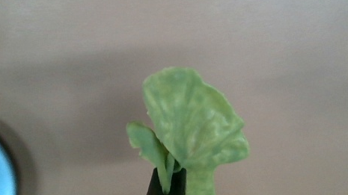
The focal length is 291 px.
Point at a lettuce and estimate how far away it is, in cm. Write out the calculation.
Position in the image: (191, 124)
Edge pixels: (160, 181), (213, 87)
Size in pixels = √((213 − 160)² + (181 − 87)²) = 108 px
Real size ≈ 5.5 cm
Distance = focal length × real size / size in pixels = 291 × 5.5 / 108 = 14.8 cm
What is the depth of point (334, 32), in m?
0.341
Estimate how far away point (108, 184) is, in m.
0.387
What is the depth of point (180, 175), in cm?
14.9
